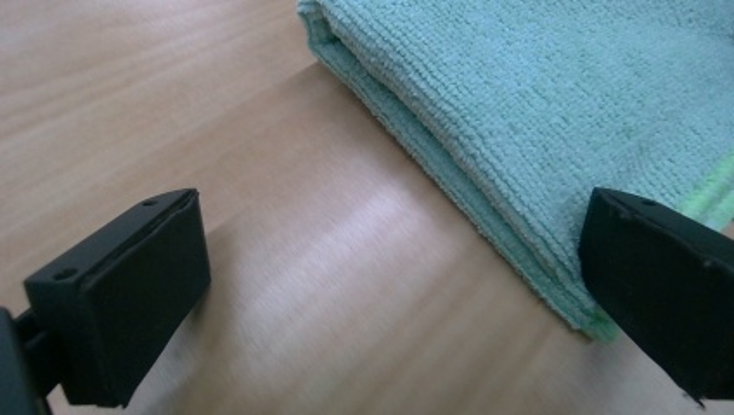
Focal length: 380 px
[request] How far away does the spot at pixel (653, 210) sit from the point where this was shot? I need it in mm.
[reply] Approximately 70 mm.
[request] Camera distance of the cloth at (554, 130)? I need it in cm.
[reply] Approximately 9.3 cm.
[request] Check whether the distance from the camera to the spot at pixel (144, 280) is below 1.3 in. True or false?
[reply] False.
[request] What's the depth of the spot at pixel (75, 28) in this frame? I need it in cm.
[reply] Approximately 12.6 cm.
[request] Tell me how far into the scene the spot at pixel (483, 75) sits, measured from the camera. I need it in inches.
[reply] Approximately 3.7 in.
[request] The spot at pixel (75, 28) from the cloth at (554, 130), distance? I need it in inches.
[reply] Approximately 6.1 in.
